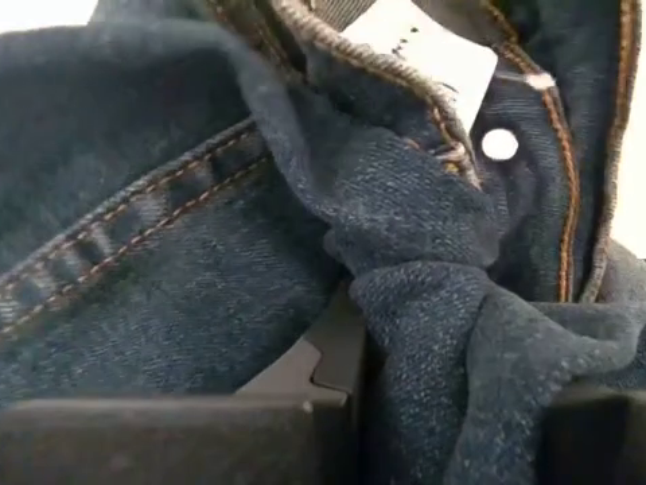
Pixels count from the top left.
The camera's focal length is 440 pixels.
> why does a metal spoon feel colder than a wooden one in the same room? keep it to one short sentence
metal conducts heat away from your hand faster than wood does.
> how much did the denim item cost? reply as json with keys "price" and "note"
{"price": null, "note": "can't tell the price from the photo"}
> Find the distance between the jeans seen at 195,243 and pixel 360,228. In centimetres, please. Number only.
4.6
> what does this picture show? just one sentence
a close-up of crumpled dark blue denim jeans with orange-brown stitching, a white tag and a round white spot near the waistband, with dark gripper parts along the bottom edge.
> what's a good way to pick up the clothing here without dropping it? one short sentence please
pinch a thick fold of the fabric firmly and lift slowly so it doesn't slip out.
